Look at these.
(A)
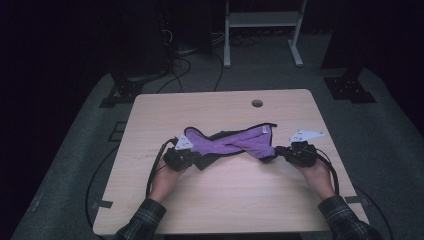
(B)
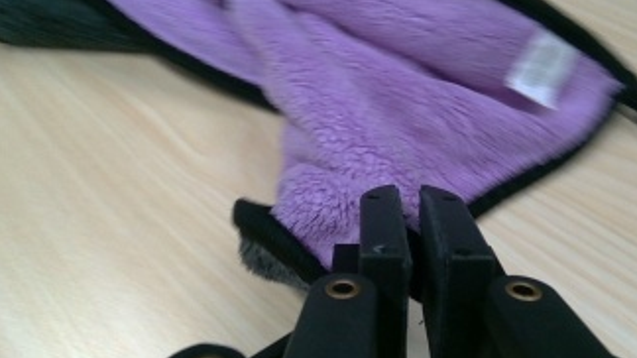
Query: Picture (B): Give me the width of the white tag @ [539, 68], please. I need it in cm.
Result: 2.3 cm
